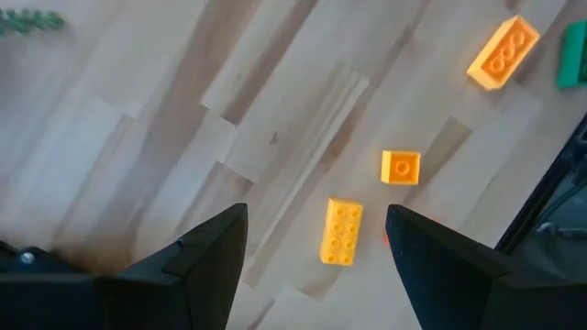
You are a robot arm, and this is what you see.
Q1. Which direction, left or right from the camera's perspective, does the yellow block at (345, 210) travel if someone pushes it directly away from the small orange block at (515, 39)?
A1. left

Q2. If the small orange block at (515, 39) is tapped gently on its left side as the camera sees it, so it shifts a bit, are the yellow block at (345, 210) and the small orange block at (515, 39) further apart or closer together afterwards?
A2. further apart

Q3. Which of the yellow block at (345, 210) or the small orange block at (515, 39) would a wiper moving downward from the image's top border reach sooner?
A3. the small orange block

